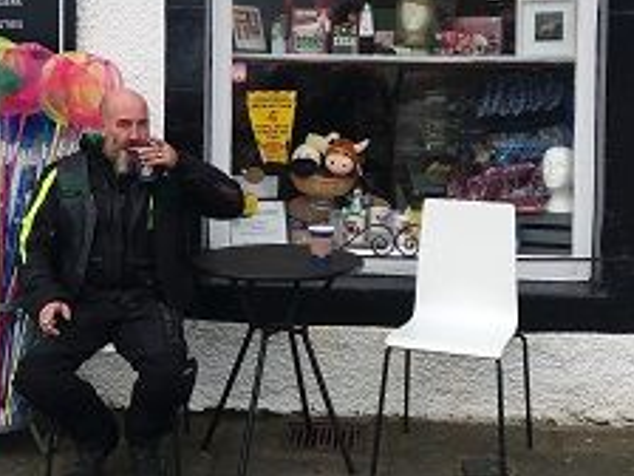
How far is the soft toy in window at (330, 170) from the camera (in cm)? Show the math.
Edges: (289, 165), (363, 165)
Actual size ≈ 33.8 cm
Size in the image = 363 − 289 = 74 px
Focal length ≈ 1160 px
Depth = focal length × actual size ÷ size in the image = 1160 × 33.8 ÷ 74 = 529.8 cm
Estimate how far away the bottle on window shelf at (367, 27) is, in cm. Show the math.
Edges: (364, 2), (367, 53)
Actual size ≈ 23.5 cm
Size in the image = √((367 − 364)² + (53 − 2)²) = 51 px
Depth = focal length × actual size ÷ size in the image = 1160 × 23.5 ÷ 51 = 534.5 cm
